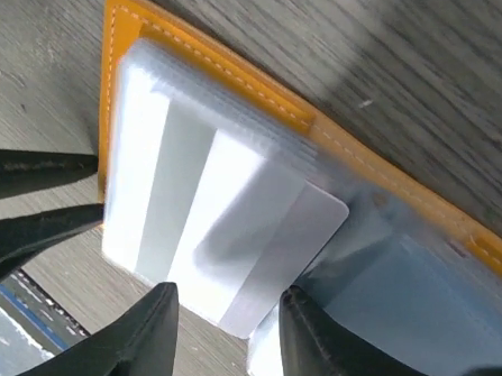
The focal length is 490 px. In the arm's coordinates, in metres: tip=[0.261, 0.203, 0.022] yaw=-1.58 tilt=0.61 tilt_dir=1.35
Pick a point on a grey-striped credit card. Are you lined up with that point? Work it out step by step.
Grey-striped credit card: pixel (236, 225)
Spot straight below the gripper: (232, 288)
Gap right in the picture ≈ 0.002 m
Gap up in the picture ≈ 0.028 m
Picture right, in the arm's axes = (cos(yaw), sin(yaw)) = (cos(-1.58), sin(-1.58)) = (-0.009, -1.000)
Picture up, in the arm's axes = (-sin(yaw), cos(yaw)) = (1.000, -0.009)
Move = gap right * picture right + gap up * picture up = 0.002 * (-0.009, -1.000) + 0.028 * (1.000, -0.009) = (0.028, -0.002) m
New position = tip + move = (0.261, 0.203) + (0.028, -0.002) = (0.289, 0.201) m
Length of the move = sqrt(0.028^2 + (-0.002)^2) = 0.028 m
Lined up (within 0.02 m)? 0.028 >= 0.02, so no
